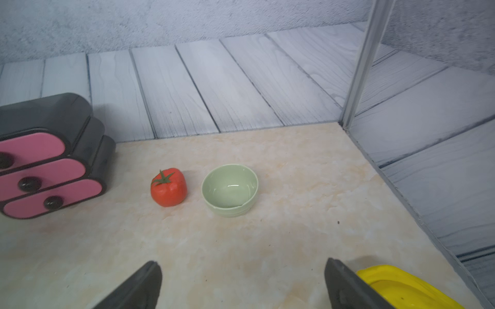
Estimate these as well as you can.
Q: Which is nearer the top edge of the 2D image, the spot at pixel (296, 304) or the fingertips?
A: the fingertips
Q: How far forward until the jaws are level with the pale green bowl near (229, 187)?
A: 25.7 cm
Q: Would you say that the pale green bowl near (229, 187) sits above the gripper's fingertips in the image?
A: yes
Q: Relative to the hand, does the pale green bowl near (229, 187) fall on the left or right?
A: left
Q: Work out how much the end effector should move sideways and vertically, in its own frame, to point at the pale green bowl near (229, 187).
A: 3.5 cm left, 12.6 cm down
